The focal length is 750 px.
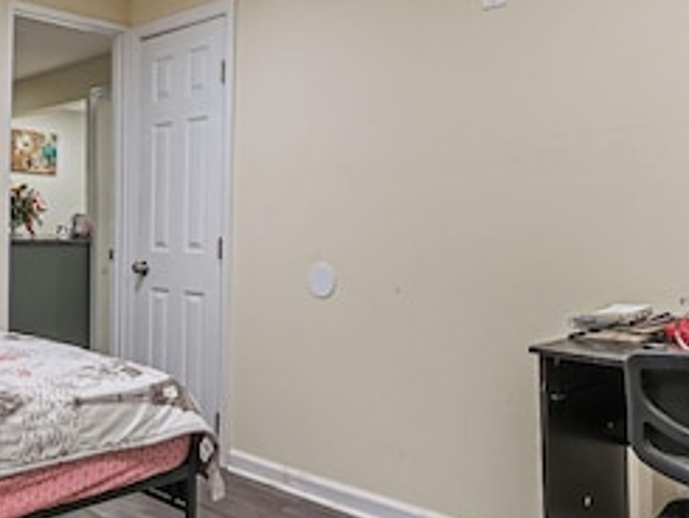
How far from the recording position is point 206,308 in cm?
352

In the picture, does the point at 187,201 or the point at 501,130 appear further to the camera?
the point at 187,201

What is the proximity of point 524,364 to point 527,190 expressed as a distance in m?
0.57

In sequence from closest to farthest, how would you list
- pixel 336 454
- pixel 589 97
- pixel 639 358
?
pixel 639 358
pixel 589 97
pixel 336 454

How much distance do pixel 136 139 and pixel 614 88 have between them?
233 cm

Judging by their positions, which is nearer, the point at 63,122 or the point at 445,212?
the point at 445,212

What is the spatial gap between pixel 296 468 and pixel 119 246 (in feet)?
5.00

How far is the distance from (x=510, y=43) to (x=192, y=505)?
5.98 ft

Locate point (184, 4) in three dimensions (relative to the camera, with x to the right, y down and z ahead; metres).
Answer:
(-0.81, -1.27, 3.57)

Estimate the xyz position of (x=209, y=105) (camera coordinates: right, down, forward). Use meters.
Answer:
(-0.66, -0.73, 3.46)

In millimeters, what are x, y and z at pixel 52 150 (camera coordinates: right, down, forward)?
(-2586, -951, 6156)

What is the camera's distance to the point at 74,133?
6322mm

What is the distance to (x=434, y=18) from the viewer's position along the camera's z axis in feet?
9.14

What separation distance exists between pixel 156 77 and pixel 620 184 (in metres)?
2.31

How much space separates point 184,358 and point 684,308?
2.23 m

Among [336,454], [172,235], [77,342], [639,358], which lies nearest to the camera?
[639,358]

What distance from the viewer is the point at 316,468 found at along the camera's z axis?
10.3 feet

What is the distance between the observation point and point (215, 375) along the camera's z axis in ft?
11.5

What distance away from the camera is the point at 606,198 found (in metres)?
2.44

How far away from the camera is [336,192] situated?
3.06m

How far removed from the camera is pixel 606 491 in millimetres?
2237

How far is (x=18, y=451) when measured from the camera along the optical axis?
5.95ft

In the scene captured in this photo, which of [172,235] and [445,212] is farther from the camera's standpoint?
[172,235]
